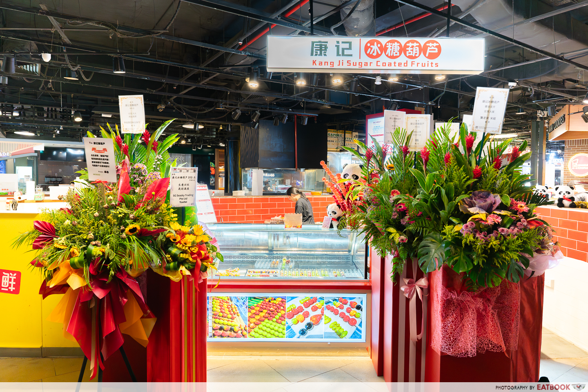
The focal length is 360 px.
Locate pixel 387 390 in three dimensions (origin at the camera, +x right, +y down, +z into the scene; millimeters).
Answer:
(702, 1468, 2703)

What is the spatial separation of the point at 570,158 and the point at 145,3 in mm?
13729

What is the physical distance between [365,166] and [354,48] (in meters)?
1.18

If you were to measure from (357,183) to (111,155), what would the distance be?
177 cm

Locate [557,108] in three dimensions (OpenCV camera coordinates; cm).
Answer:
(915, -305, 1246)

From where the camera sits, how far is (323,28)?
577 cm

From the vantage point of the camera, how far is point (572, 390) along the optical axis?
2670 mm

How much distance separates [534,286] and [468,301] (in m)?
0.62

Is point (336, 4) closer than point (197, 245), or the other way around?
point (197, 245)

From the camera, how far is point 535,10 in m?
4.90

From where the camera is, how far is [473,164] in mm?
2072

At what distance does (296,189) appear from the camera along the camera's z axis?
20.6ft

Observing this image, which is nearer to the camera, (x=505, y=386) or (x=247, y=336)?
(x=505, y=386)

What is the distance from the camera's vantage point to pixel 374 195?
2.37m

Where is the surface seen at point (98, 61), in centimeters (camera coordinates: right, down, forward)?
(-452, -311, 830)

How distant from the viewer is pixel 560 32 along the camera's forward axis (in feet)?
18.1

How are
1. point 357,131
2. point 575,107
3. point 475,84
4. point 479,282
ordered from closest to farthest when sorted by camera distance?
point 479,282
point 475,84
point 575,107
point 357,131

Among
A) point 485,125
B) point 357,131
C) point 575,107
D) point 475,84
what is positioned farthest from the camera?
point 357,131

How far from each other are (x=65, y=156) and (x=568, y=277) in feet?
72.6

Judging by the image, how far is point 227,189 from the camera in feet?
55.2

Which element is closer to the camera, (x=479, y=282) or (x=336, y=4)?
(x=479, y=282)

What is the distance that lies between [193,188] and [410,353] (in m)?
1.85

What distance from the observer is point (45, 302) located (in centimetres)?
317
